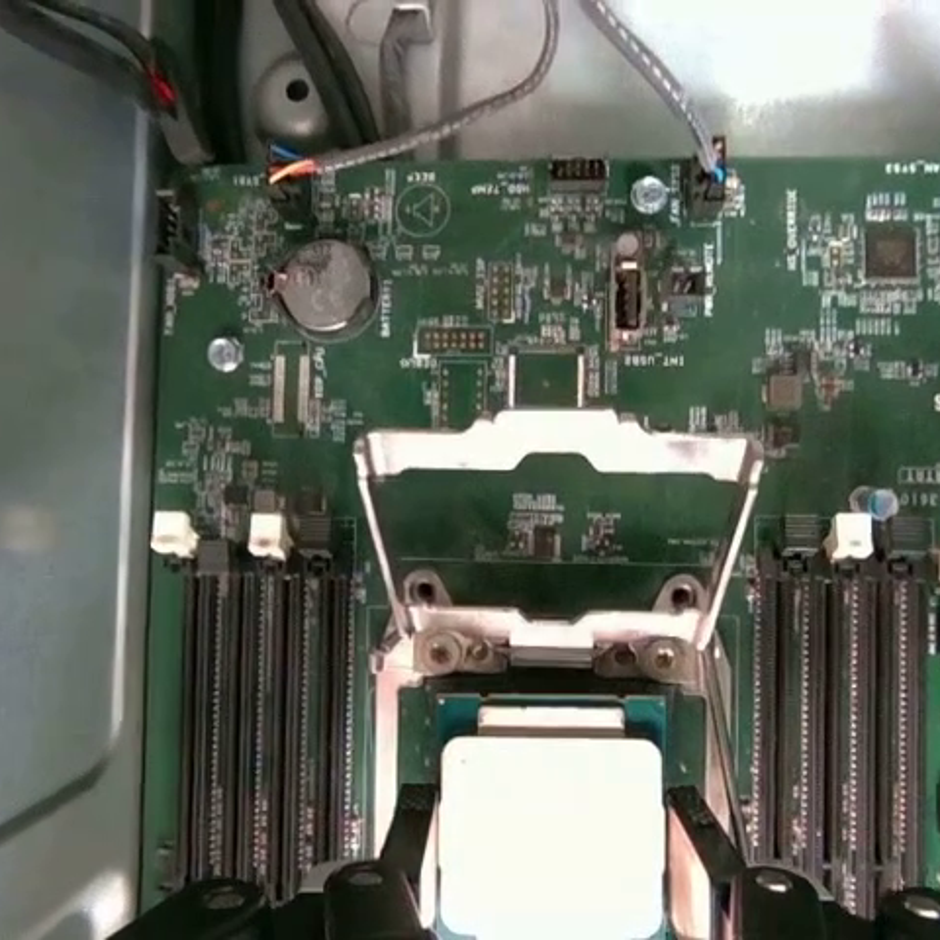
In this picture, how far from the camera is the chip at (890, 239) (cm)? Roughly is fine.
Roughly 17 centimetres

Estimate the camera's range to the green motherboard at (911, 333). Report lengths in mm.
Roughly 165 millimetres

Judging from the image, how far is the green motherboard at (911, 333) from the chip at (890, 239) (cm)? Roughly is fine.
Roughly 2 centimetres

